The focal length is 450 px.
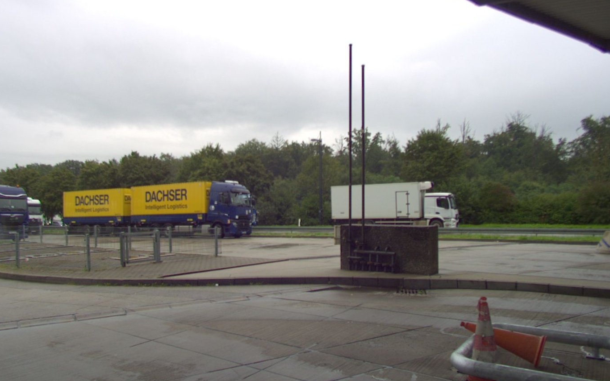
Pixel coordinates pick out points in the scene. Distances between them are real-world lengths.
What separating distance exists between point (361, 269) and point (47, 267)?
8.47 meters

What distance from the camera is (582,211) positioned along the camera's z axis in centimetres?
3973

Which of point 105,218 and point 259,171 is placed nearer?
point 105,218

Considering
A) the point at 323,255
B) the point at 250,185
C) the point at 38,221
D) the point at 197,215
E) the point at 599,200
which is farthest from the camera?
the point at 250,185

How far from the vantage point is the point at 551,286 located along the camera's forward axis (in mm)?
8632

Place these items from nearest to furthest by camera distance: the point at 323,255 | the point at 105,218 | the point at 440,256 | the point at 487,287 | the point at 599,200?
the point at 487,287 < the point at 440,256 < the point at 323,255 < the point at 105,218 < the point at 599,200

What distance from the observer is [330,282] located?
9.49m

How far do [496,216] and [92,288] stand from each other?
1590 inches

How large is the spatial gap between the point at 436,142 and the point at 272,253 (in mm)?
32708

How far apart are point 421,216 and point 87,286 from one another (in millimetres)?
30951

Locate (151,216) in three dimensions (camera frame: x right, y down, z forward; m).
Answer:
(-11.93, 1.92, 33.40)

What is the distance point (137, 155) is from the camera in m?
63.5

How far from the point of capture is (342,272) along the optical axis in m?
10.4

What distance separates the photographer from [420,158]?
153 feet

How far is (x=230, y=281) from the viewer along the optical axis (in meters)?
9.29

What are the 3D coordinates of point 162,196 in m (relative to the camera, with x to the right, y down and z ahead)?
(-10.82, 0.42, 32.91)

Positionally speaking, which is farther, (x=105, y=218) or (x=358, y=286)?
(x=105, y=218)

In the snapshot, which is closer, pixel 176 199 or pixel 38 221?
pixel 176 199

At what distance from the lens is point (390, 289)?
9323 mm

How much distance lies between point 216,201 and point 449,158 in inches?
978

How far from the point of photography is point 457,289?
9076 millimetres

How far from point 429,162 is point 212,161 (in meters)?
25.6

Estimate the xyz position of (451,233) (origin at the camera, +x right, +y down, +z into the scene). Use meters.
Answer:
(9.08, 2.65, 29.16)
